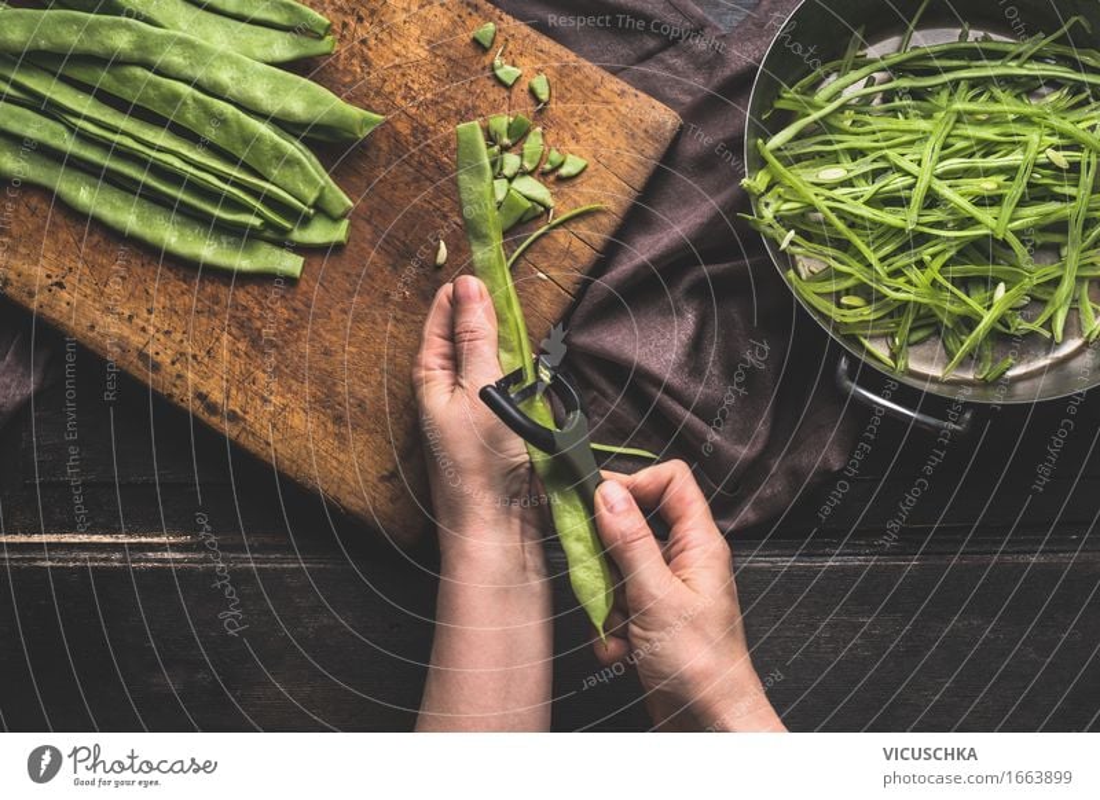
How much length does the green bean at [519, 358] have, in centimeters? I'd guess 25.2 centimetres.
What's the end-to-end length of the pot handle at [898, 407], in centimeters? I'd put the pot handle at [898, 407] at 6.8 centimetres.
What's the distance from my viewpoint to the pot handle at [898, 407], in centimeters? Roughly 60.9 centimetres.
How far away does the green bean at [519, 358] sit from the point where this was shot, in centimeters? It's 61.5 centimetres away.
